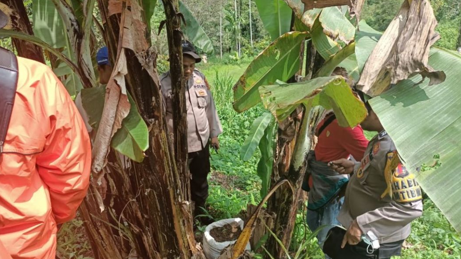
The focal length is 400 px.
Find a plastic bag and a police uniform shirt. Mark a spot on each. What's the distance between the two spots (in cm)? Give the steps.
Plastic bag: pixel (215, 245), depth ≈ 308.9 cm
Police uniform shirt: pixel (382, 193), depth ≈ 239.1 cm
Difference across the image ≈ 112.2 cm
Depth difference = 308.9 - 239.1 = 69.8 cm
Straight-line distance = √(difference across the image² + depth difference²) = √(112.2² + 69.8²) = 132.1 cm
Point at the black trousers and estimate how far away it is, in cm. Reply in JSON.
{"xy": [199, 177], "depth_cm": 398.6}
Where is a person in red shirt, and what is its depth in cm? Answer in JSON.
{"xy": [327, 177], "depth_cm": 315.0}
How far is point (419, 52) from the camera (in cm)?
159.3
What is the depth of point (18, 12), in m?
2.41
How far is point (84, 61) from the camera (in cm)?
220.9
